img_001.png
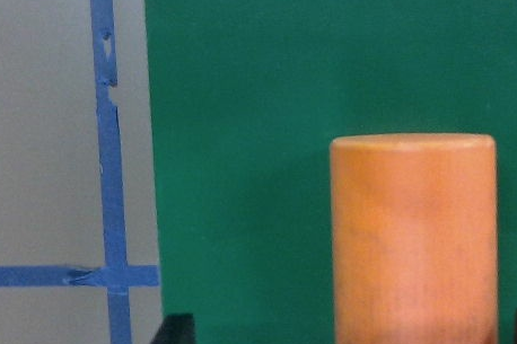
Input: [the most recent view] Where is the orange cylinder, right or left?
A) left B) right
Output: B
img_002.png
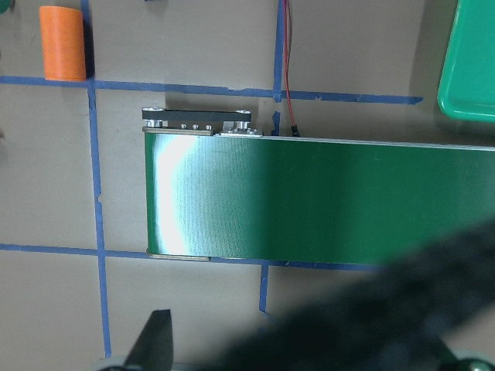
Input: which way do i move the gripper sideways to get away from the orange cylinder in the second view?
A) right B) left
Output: A
